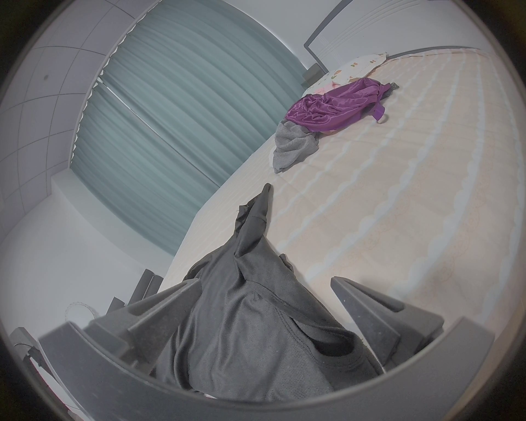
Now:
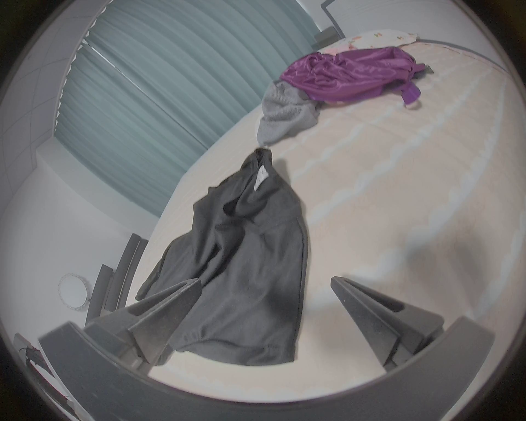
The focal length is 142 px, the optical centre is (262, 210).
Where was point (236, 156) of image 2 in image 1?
[255, 184]
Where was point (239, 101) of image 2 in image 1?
[245, 141]
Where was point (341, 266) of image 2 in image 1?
[353, 221]
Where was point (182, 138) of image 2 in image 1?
[195, 177]
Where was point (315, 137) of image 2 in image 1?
[318, 158]
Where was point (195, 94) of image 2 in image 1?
[205, 138]
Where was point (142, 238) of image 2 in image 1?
[155, 274]
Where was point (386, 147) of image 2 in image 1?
[366, 152]
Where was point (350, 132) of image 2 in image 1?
[342, 149]
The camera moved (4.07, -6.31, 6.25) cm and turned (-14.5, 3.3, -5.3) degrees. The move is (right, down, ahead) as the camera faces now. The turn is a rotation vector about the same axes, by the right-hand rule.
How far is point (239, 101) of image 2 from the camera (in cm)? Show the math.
Match in image 1: (245, 141)
Lens distortion: too large to triangulate
Depth by eye ≈ 117.4 cm
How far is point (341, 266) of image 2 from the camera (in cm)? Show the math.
Match in image 1: (353, 221)
Lens distortion: too large to triangulate
Depth by eye ≈ 10.2 cm
